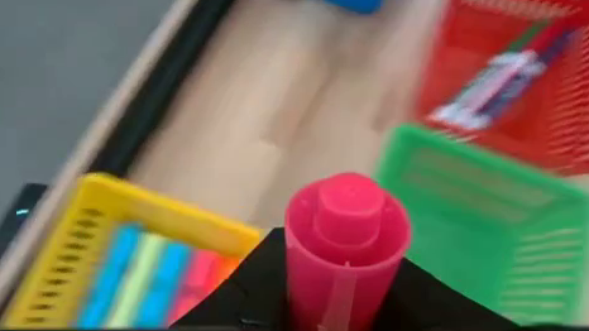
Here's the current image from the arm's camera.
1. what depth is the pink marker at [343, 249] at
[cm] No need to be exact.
6
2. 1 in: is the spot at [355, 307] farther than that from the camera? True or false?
True
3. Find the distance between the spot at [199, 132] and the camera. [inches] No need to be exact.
12
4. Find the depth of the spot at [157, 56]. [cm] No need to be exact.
31
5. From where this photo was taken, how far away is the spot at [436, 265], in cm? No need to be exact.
26
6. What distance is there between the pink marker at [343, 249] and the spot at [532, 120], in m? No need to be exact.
0.29
